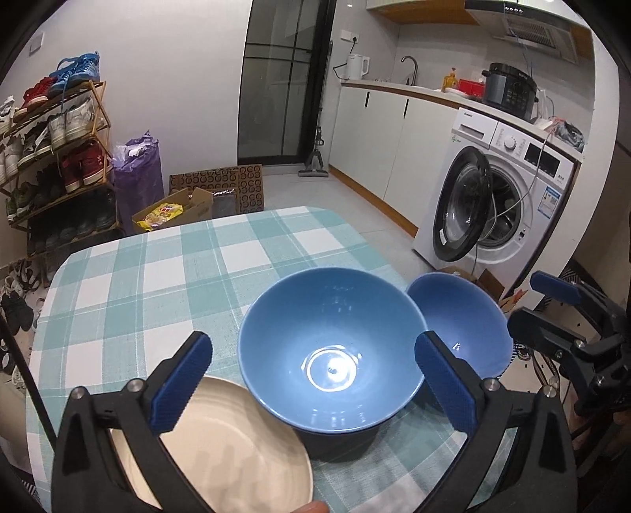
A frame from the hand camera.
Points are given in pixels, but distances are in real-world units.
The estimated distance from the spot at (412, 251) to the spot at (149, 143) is 1427 mm.
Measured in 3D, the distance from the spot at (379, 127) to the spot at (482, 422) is 1744 mm.
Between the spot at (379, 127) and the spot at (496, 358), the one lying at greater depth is the spot at (379, 127).
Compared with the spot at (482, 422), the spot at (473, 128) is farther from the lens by 731 mm.
